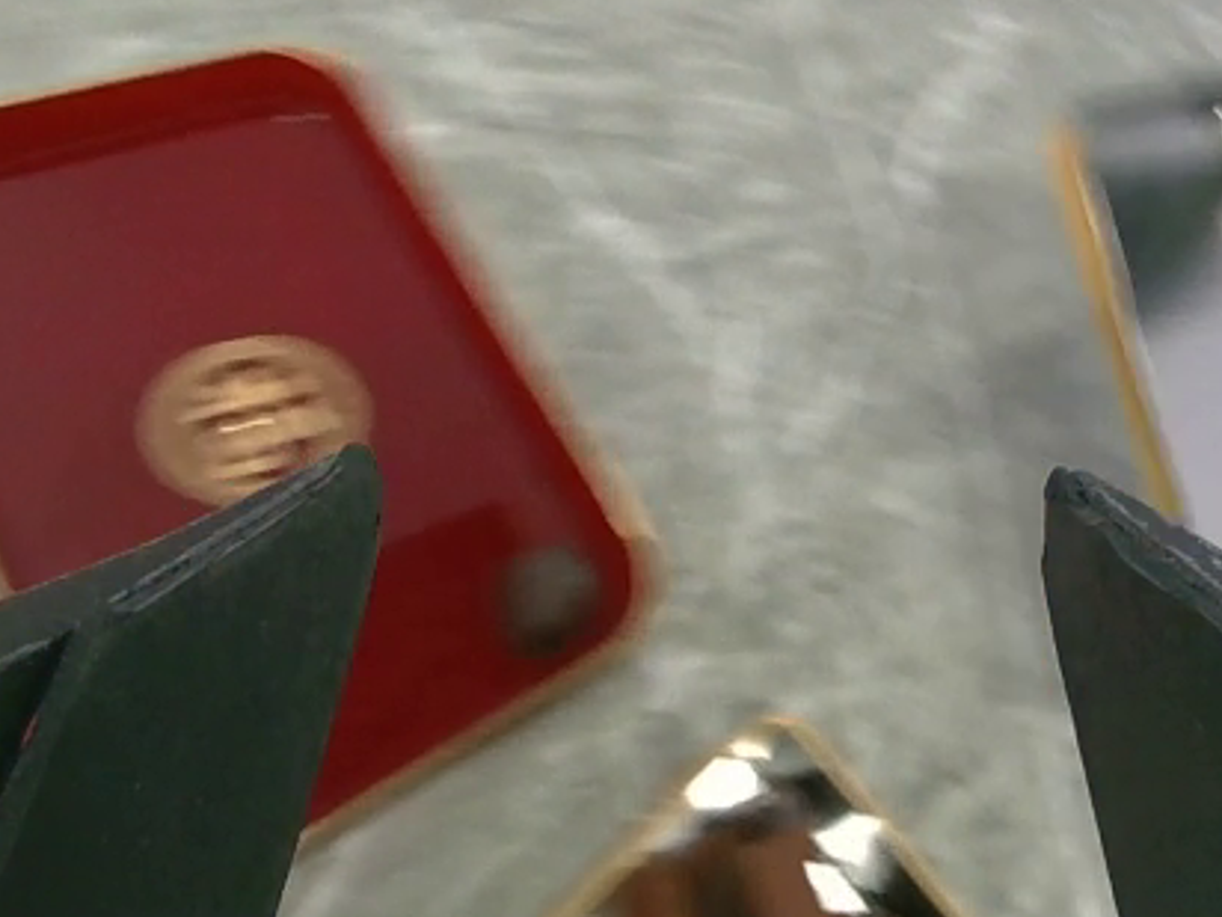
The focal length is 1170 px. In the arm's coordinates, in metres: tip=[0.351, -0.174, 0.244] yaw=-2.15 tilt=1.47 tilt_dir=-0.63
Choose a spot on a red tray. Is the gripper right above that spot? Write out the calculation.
Red tray: at (158, 286)
Where the gripper would land: (421, 819)
Gap right in the picture ≈ -0.108 m
Gap up in the picture ≈ 0.148 m
Picture right, in the arm's axes = (cos(yaw), sin(yaw)) = (cos(-2.15), sin(-2.15)) = (-0.547, -0.837)
Picture up, in the arm's axes = (-sin(yaw), cos(yaw)) = (0.837, -0.547)
Move = gap right * picture right + gap up * picture up = -0.108 * (-0.547, -0.837) + 0.148 * (0.837, -0.547) = (0.183, 0.009) m
New position = tip + move = (0.351, -0.174) + (0.183, 0.009) = (0.534, -0.165) m
Distance to move = sqrt(0.183^2 + 0.009^2) = 0.183 m
Lined up (within 0.02 m)? 0.183 >= 0.02, so no
